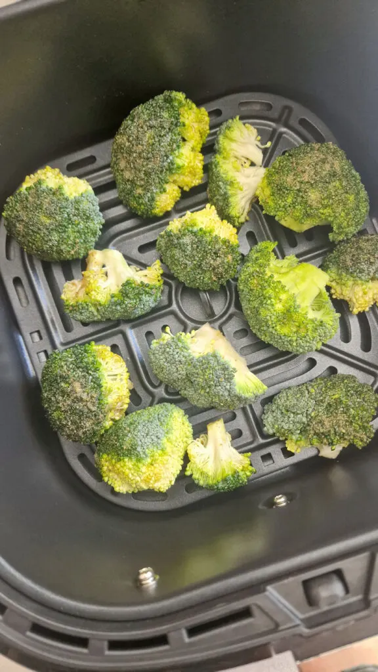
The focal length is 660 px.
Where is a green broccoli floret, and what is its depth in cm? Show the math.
Position in the image: (159, 152)
Opposite edges: (136, 212), (183, 93)
Span in pixels = sqrt((183 - 136)**2 + (212 - 93)**2) = 128 px
Actual span ~ 6.7 cm
Distance = focal length * actual span / span in pixels = 660 * 6.7 / 128 = 34.5 cm
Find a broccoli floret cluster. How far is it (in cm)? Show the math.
Position in the image: (200, 249)
Opposite edges: (168, 224), (234, 275)
Span in pixels = sqrt((234 - 168)**2 + (275 - 224)**2) = 83 px
Actual span ~ 4.4 cm
Distance = focal length * actual span / span in pixels = 660 * 4.4 / 83 = 35.0 cm
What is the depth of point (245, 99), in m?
0.374
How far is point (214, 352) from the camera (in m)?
0.345
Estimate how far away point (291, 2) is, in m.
0.330
